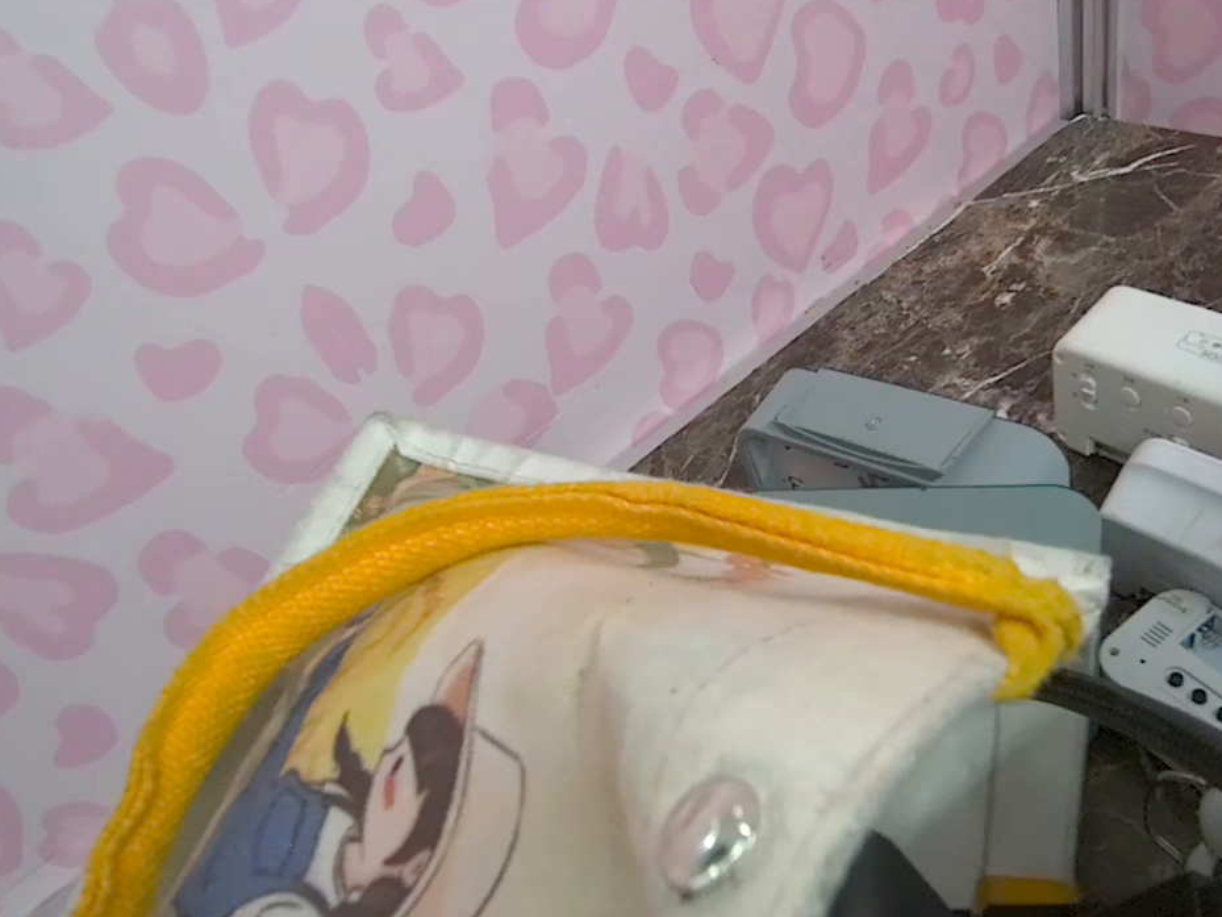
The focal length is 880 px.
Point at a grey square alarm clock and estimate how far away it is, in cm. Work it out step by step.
Location: (841, 433)
Edges: (742, 429), (1033, 429)
Size in pixels = 1033 − 742 = 291 px
Actual size ≈ 12.7 cm
Depth = focal length × actual size / size in pixels = 880 × 12.7 / 291 = 38.4 cm
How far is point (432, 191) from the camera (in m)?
0.478
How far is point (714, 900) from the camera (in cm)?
8.1
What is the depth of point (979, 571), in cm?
10.4
